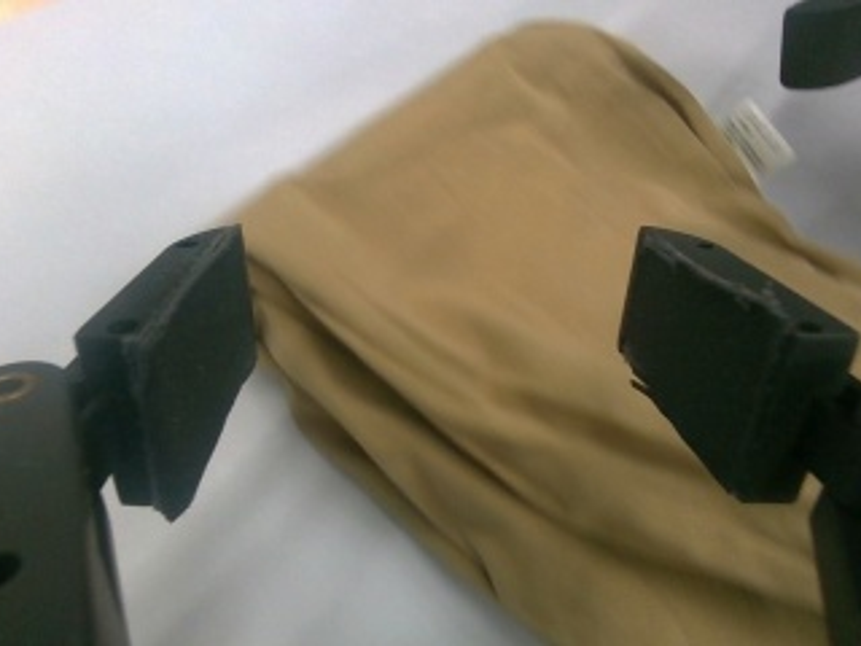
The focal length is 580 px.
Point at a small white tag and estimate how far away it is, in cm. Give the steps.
Position in the image: (754, 138)
Edges: (735, 153), (773, 127)
Span in the image = √((773 - 735)² + (153 - 127)²) = 46 px
True span ≈ 1.6 cm
Distance from the camera = focal length × true span / span in the image = 580 × 1.6 / 46 = 20.2 cm
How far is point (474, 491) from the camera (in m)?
0.137
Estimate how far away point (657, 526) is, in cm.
13.4
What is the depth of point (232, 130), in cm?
19.0
